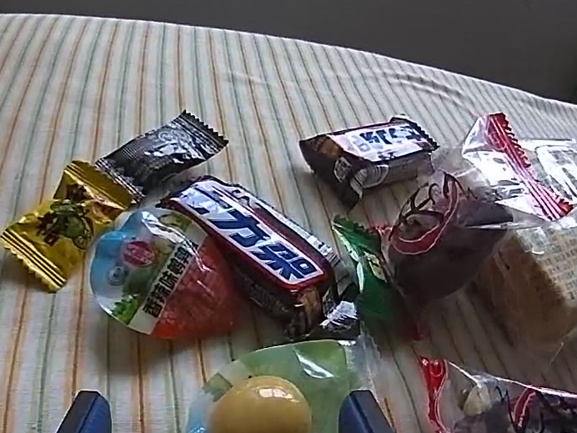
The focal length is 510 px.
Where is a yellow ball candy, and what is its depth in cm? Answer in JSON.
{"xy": [260, 424], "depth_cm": 12.1}
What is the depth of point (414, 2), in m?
0.645
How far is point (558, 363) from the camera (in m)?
0.176
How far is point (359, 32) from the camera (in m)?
0.682
